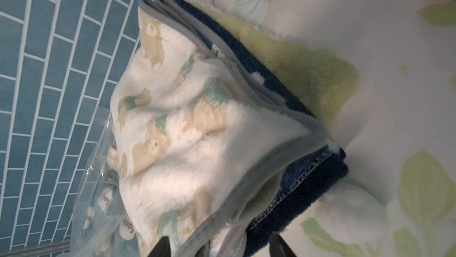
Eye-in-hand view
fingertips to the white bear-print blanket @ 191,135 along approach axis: 8.7 centimeters
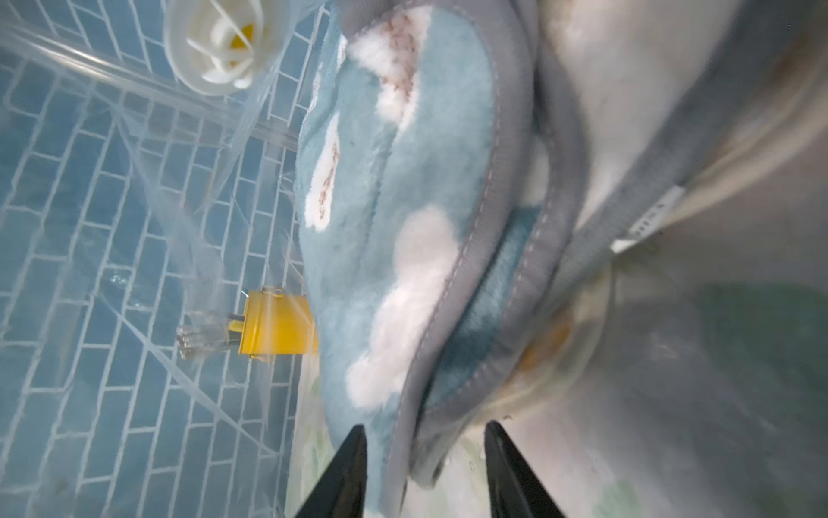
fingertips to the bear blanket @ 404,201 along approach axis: 3.8 centimeters
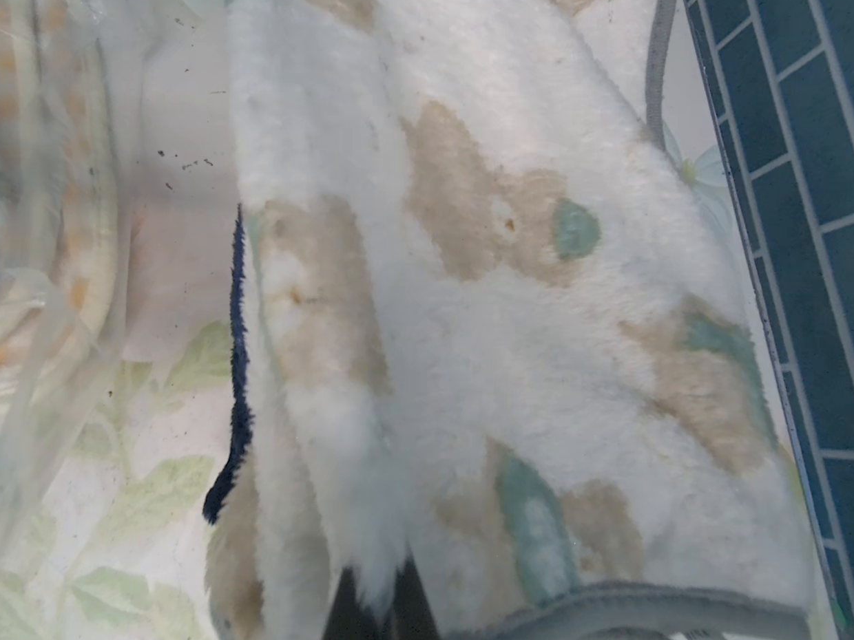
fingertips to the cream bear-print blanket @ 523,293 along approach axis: 8.9 centimeters
